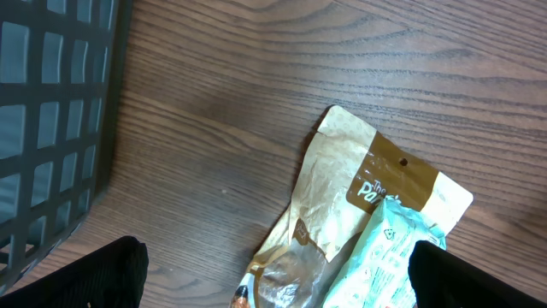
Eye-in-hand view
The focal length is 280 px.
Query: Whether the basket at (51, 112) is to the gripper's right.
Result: nope
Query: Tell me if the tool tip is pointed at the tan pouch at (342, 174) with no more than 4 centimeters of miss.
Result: nope
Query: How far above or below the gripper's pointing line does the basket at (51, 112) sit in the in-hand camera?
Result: The up/down move of the end effector in its own frame that lines it up with the basket at (51, 112) is 3 centimeters up.
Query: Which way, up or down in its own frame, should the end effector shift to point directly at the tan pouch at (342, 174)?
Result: For pointing at the tan pouch at (342, 174), the required vertical shift in the tool frame is down.
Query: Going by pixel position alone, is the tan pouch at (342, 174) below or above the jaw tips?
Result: In the picture, the tan pouch at (342, 174) is above the jaw tips.
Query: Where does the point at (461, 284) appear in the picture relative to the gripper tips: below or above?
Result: The point at (461, 284) appears below the gripper tips in the picture.
